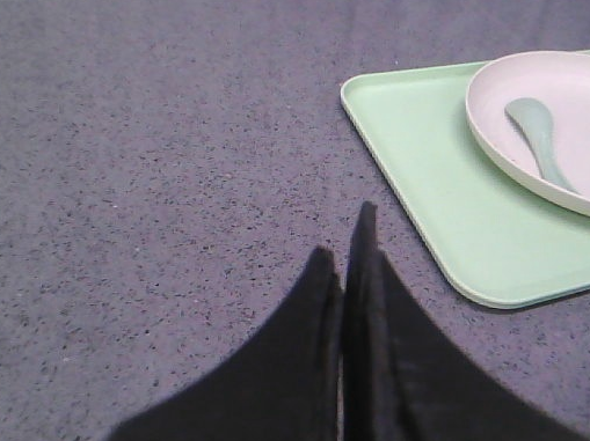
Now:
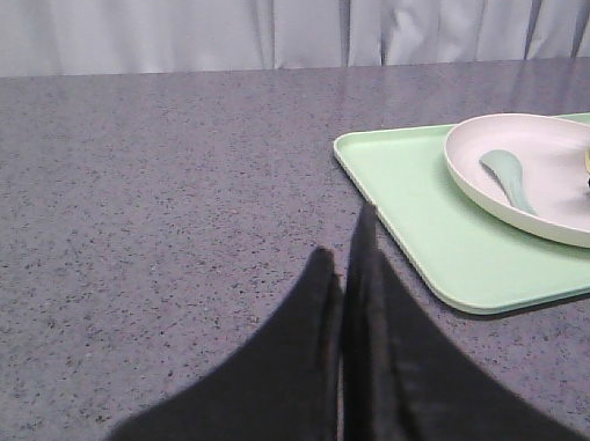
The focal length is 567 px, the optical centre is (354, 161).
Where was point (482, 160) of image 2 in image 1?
[508, 111]
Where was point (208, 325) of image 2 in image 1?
[198, 322]
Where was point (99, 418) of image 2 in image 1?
[77, 439]
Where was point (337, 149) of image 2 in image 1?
[345, 96]
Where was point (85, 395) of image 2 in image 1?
[61, 410]
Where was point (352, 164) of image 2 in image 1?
[361, 115]
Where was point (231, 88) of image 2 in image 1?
[226, 13]
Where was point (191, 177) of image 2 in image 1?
[181, 131]
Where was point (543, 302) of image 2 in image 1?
[570, 293]
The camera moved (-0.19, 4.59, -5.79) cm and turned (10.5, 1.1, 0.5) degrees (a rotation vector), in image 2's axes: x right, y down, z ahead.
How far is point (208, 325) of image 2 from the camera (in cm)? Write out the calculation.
Same point in image 1: (198, 322)
Lens distortion: small
Corrected for the turn = (198, 322) rotated by (-10.5, -1.1, -0.5) degrees = (176, 445)
Shift in y = 445 - 325 = 120 px
Pixels from centre = 445 - 161 = 284 px
Depth = (focal length × move down - pixels from centre × move ahead) / shift = (567 × 4.59 - 284 × (-5.79)) / 120 = (2602.53 - (-1644.36)) / 120 = 4246.89 / 120 = 35.4 cm
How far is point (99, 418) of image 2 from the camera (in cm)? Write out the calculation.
Same point in image 1: (77, 439)
Lens distortion: small
Corrected for the turn = (77, 439) rotated by (-10.5, -1.1, -0.5) degrees = (32, 589)
Shift in y = 589 - 418 = 171 px
Pixels from centre = 589 - 161 = 428 px
Depth = (focal length × move down - pixels from centre × move ahead) / shift = (567 × 4.59 - 428 × (-5.79)) / 171 = (2602.53 - (-2478.12)) / 171 = 5080.65 / 171 = 29.7 cm
